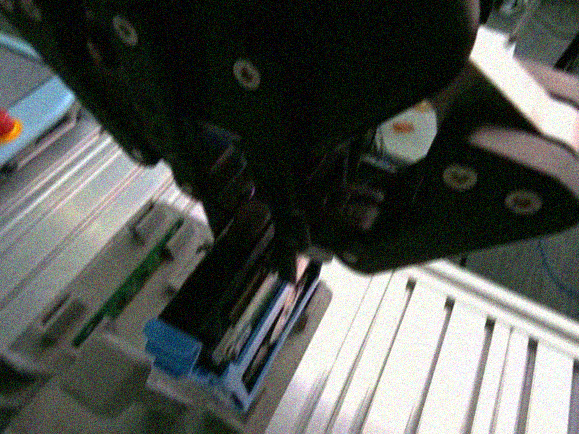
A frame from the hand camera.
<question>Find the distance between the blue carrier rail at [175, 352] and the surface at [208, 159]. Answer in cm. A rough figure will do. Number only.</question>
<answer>6</answer>
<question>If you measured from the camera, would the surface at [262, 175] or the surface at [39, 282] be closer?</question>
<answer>surface at [262, 175]</answer>
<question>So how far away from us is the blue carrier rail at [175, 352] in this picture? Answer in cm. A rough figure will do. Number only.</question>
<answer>11</answer>
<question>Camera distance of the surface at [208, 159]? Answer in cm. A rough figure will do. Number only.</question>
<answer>12</answer>
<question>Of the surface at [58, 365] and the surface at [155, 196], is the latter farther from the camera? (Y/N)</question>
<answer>Y</answer>
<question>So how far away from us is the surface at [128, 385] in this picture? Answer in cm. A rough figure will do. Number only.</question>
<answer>16</answer>
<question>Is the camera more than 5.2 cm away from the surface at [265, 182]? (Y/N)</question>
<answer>Y</answer>
